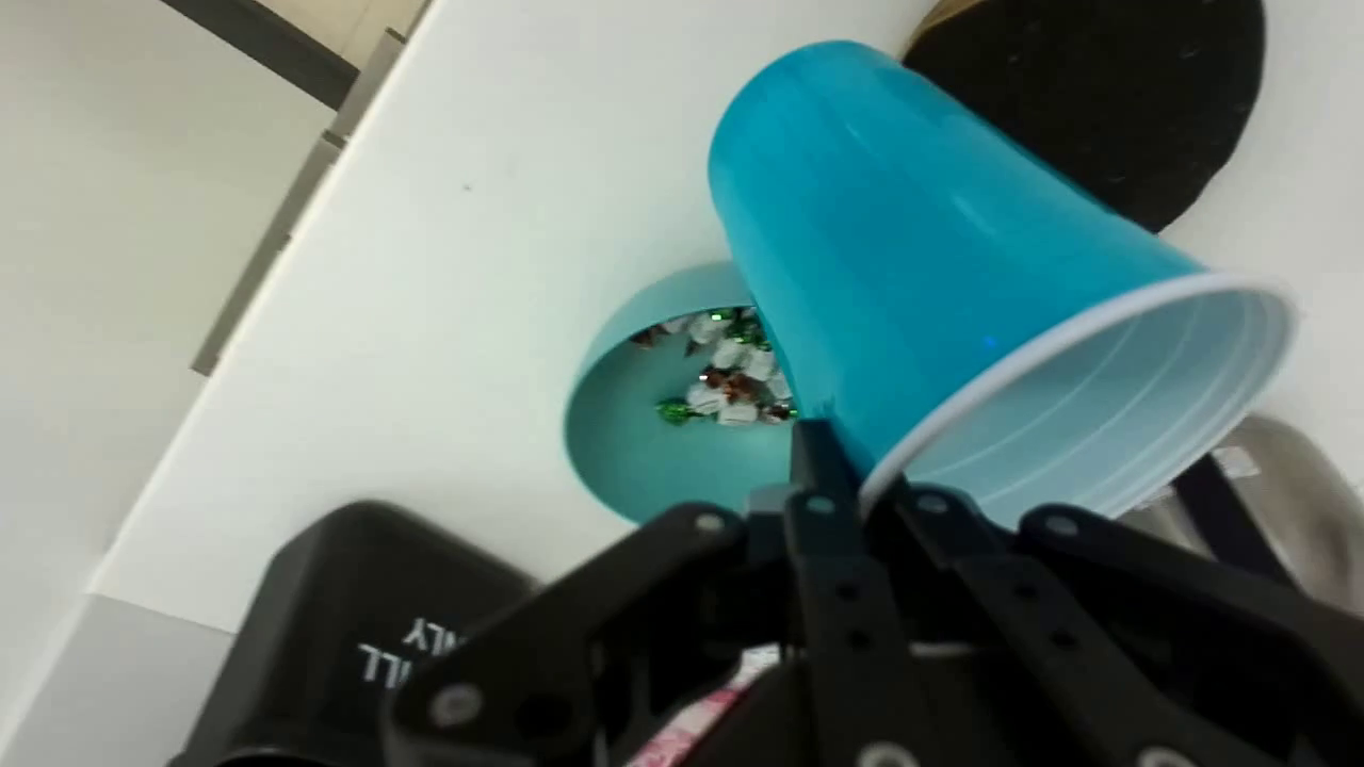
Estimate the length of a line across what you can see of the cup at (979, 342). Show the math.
Actual span ≈ 13.7 cm
Endpoints: (709, 179), (1187, 468)
Apparent span = √((1187 − 709)² + (468 − 179)²) = 559 px
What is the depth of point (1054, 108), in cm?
32.1
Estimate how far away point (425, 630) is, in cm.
46.7
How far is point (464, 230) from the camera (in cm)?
36.2
